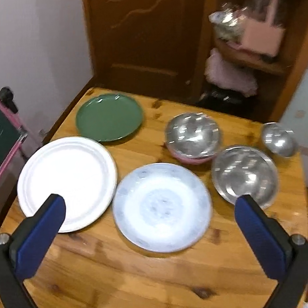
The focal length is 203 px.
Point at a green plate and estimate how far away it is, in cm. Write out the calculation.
Pixel: (110, 117)
Edges: (75, 122), (143, 113)
Span in pixels = √((143 − 75)² + (122 − 113)²) = 69 px
Physical span ≈ 18.0 cm
Distance = focal length × physical span / span in pixels = 203 × 18.0 / 69 = 53.0 cm
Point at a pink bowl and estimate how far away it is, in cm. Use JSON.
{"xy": [187, 159], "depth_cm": 39.3}
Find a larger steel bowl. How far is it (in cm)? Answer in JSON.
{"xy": [245, 175], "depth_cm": 40.8}
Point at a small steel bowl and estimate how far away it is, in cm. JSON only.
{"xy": [279, 140], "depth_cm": 44.1}
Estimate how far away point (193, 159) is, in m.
0.39
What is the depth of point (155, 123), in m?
0.52
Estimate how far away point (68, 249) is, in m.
0.31
